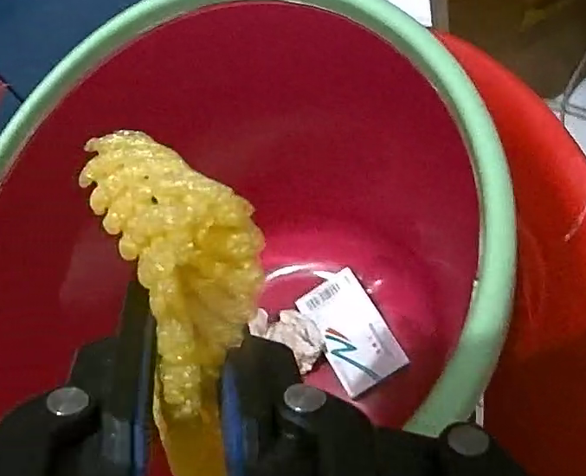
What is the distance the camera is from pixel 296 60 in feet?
0.813

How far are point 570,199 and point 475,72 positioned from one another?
77 mm

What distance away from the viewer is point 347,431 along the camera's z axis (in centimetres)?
7.7

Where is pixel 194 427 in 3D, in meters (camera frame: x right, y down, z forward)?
(-0.017, 0.036, 0.094)

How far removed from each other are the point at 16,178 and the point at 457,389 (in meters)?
0.225

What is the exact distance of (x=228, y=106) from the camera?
0.286 metres

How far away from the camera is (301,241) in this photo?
40.9cm

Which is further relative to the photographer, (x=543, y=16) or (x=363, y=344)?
(x=543, y=16)

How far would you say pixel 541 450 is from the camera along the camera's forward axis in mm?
209

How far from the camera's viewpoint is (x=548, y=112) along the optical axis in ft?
0.711

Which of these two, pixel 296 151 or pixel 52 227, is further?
pixel 296 151

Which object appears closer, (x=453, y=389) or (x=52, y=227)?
(x=453, y=389)

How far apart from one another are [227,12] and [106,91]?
7.8 cm

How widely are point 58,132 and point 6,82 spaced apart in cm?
61.4

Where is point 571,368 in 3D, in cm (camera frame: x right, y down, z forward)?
(12.0, 5.8, 20.0)

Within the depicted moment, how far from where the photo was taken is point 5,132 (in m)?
0.236

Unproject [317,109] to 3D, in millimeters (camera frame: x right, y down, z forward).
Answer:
(14, -67, 276)

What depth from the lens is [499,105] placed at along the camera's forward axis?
9.01 inches

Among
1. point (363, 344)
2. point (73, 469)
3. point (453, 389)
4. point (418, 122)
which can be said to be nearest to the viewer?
point (73, 469)

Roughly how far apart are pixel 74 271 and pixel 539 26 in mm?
598

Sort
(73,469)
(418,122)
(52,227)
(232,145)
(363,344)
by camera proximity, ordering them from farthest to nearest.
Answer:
(363,344) > (232,145) > (52,227) > (418,122) > (73,469)

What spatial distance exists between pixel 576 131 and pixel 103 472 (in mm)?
822

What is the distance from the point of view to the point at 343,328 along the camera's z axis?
0.383 metres
